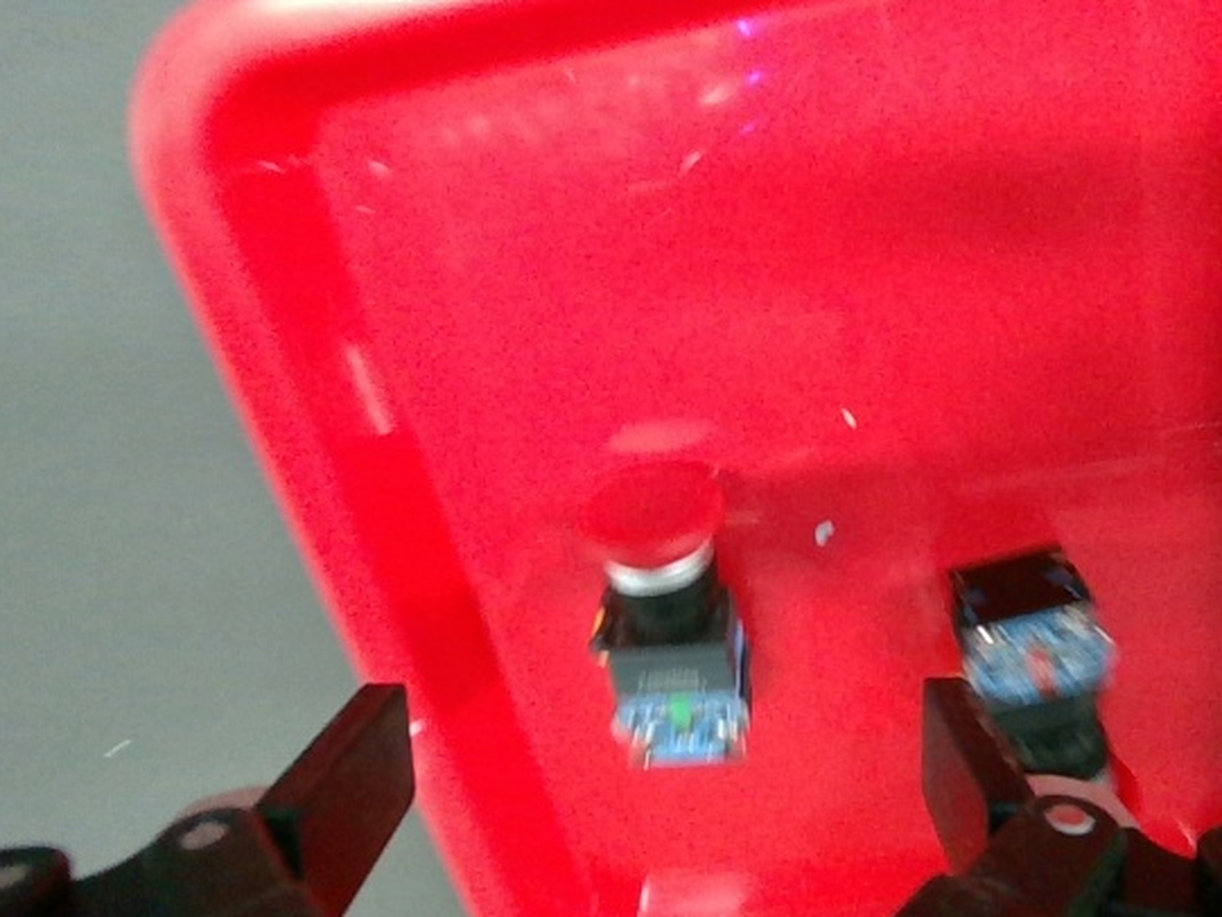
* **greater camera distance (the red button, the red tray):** red button
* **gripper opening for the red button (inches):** 1.6
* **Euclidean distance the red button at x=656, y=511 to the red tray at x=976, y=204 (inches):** 4.5
